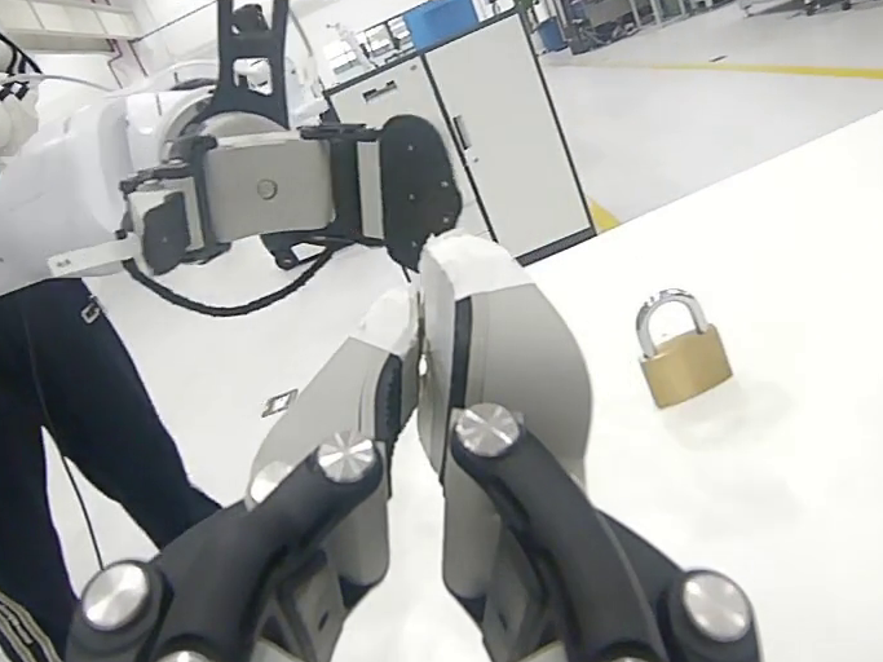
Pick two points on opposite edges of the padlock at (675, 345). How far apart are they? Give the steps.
Physical size ~ 4.3 cm
Endpoints: (641, 358), (717, 330)
Apparent size = sqrt((717 - 641)**2 + (358 - 330)**2) = 81 px
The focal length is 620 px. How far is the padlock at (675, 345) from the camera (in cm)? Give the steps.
Distance from the camera = focal length * physical size / apparent size = 620 * 4.3 / 81 = 32.9 cm
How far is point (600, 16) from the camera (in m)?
6.208
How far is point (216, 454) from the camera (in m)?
2.088
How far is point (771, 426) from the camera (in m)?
0.294
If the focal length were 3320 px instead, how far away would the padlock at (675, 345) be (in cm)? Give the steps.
Distance from the camera = focal length * physical size / apparent size = 3320 * 4.3 / 81 = 176.2 cm
